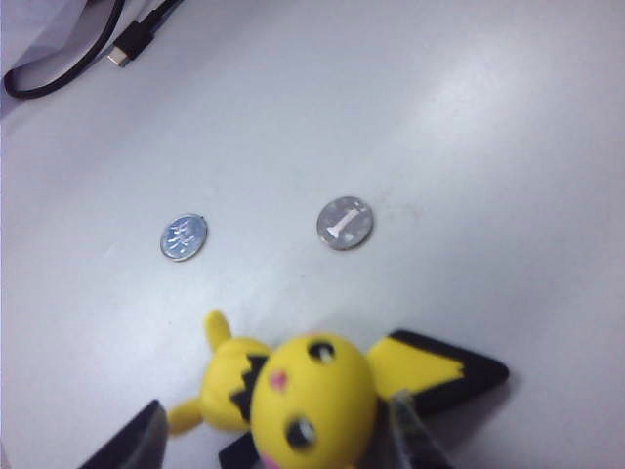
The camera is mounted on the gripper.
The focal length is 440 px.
depth to point <343, 344> - 10.8 centimeters
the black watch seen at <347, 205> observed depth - not in the image
